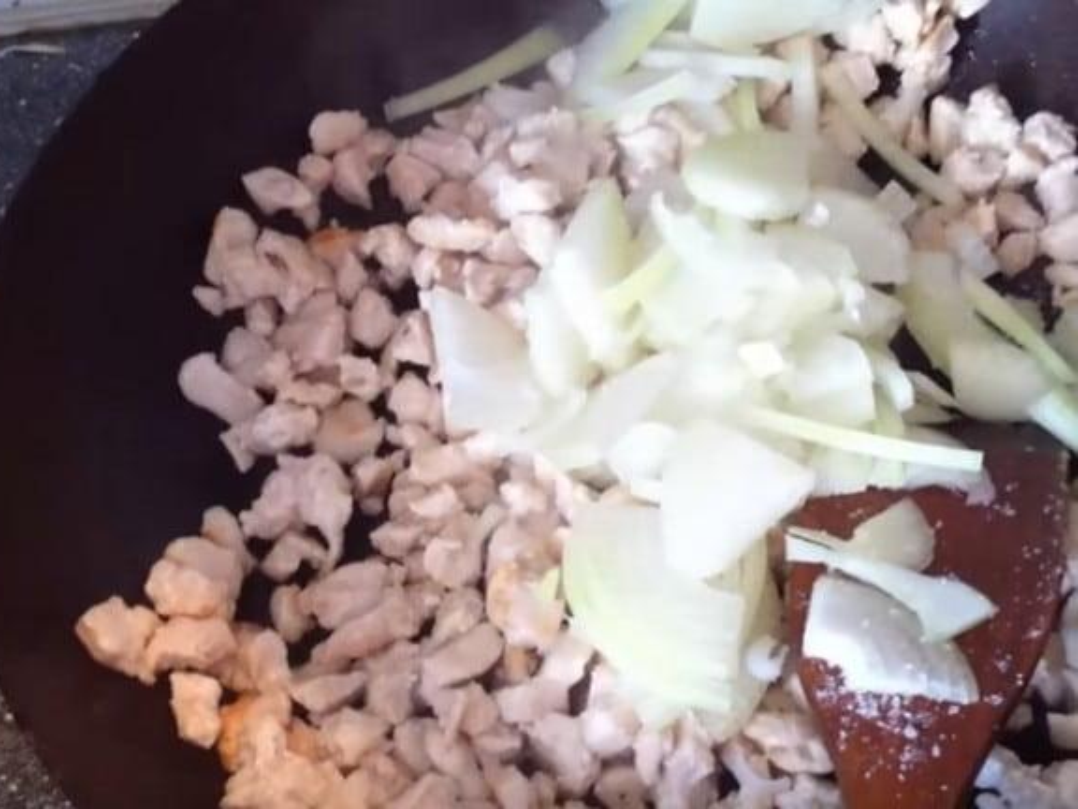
Query: How far is the cooked chicken piece seen at (371, 630) located from the translucent onion piece seen at (863, 441)?
Result: Roughly 11 centimeters.
Query: The curved onion piece seen at (481, 366) to the diced chicken cube seen at (195, 579), how far?
Result: Roughly 8 centimeters.
Query: Tell me how far it is between the spot at (553, 17) and the sliced onion seen at (904, 587).
Result: Roughly 18 centimeters.
Query: How far is the curved onion piece seen at (481, 366) from me, looking through this camera?
Result: Roughly 57 centimeters.
Query: Depth reading at the cooked chicken piece seen at (371, 630)?
Result: Roughly 55 centimeters.
